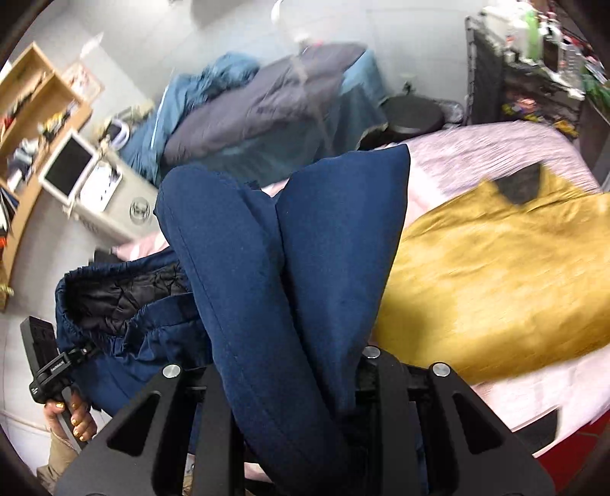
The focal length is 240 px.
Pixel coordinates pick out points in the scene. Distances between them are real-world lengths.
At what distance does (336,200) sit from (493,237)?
30.1 centimetres

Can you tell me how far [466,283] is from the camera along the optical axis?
0.249 metres

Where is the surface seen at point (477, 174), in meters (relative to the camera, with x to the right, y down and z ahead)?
(0.329, -0.138, 0.341)

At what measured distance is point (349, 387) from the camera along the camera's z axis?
2.77 inches

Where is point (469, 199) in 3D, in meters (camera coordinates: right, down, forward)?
(0.277, -0.081, 0.317)

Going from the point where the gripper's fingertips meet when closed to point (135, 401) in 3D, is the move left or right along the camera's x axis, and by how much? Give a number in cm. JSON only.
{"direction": "left", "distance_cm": 5.5}

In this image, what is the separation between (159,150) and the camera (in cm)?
116.3

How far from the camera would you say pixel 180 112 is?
121.9 cm

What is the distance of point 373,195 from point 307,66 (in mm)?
893

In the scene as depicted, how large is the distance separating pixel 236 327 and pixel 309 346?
2.8 cm

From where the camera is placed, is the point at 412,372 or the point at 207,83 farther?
the point at 207,83

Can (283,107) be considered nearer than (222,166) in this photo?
Yes

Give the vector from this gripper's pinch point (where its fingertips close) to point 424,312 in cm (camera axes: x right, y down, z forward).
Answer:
(15.1, 4.6, 13.4)

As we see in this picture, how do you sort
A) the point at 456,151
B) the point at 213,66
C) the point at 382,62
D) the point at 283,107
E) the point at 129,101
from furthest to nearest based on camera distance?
the point at 129,101
the point at 213,66
the point at 382,62
the point at 283,107
the point at 456,151

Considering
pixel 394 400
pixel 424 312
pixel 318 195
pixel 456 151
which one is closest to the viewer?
pixel 394 400

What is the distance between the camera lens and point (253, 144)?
89.8 centimetres

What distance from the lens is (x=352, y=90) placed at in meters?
0.667

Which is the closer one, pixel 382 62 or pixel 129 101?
pixel 382 62

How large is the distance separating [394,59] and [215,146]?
3.391ft

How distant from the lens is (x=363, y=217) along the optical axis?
0.296 ft

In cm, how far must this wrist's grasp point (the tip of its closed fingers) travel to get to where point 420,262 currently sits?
23.3

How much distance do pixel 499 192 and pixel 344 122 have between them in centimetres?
63.1

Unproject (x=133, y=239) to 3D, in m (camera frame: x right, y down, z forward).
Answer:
(-0.961, -0.044, 1.064)

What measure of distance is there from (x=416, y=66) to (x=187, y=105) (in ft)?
4.721

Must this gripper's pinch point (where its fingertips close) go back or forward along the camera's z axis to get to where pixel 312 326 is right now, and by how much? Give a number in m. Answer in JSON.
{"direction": "back", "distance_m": 0.047}

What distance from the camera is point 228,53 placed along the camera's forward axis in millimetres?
1093

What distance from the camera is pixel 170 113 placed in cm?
118.5
